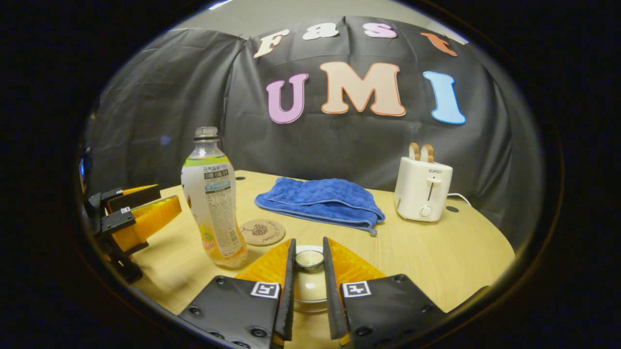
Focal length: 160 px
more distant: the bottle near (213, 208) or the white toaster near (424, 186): The white toaster.
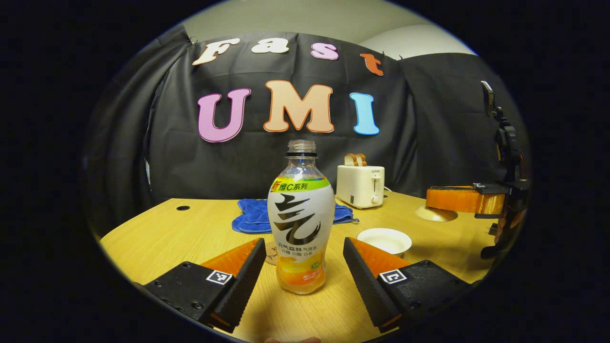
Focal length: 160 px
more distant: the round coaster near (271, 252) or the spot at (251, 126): The spot at (251, 126).
